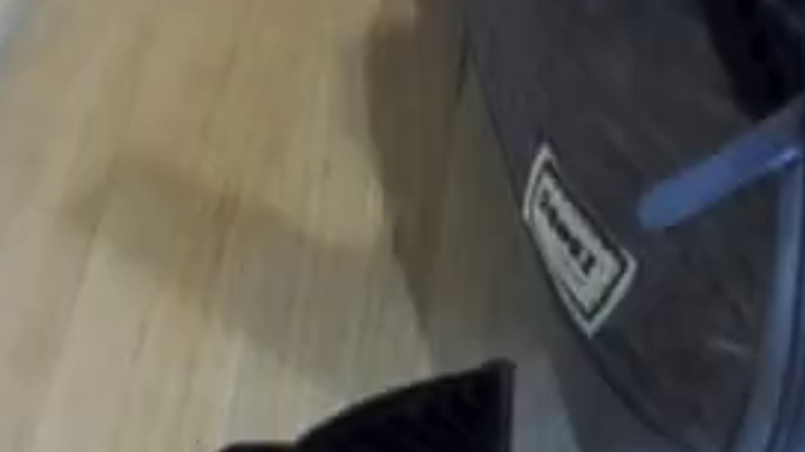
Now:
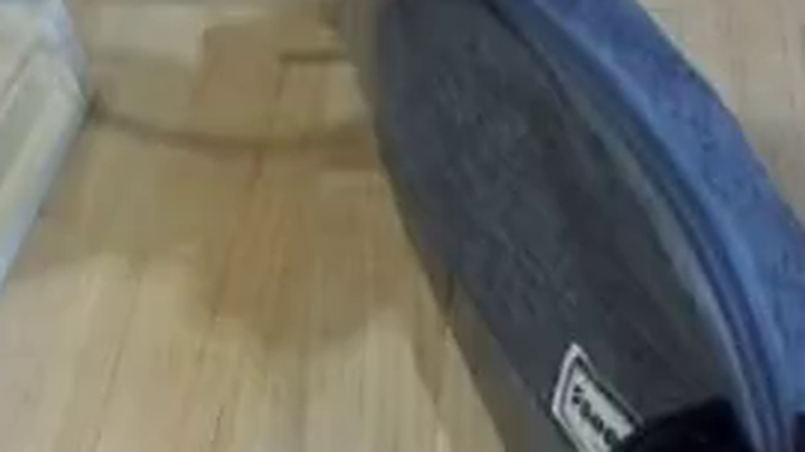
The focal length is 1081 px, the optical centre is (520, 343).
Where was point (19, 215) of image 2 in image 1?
out of view
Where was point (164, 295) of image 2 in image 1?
[169, 65]
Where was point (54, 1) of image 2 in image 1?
out of view
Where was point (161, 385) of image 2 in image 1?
[167, 155]
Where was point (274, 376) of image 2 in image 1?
[280, 155]
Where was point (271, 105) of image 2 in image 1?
out of view
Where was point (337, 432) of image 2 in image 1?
[340, 215]
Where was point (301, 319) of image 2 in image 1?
[309, 101]
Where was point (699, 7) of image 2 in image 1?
out of view
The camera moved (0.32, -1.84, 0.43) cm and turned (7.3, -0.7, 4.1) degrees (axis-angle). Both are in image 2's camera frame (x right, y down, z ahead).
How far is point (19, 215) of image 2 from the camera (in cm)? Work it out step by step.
In image 1: out of view, so can't triangulate
Depth ≈ 32.5 cm
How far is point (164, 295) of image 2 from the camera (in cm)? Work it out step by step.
In image 1: (169, 65)
Lens distortion: small
With the camera's turn undone = (169, 65) rotated by (-7.3, 0.7, -4.1) degrees = (178, 233)
Disparity in y = 233 - 295 = -62 px
Pixels from centre = 233 - 343 = -110 px
Depth = (focal length * move down - pixels from centre * move ahead) / disparity = (1081 * (-1.84) - (-110) * 0.43) / (-62) = (-1989.04 - (-47.3)) / (-62) = -1941.74 / (-62) = 31.3 cm
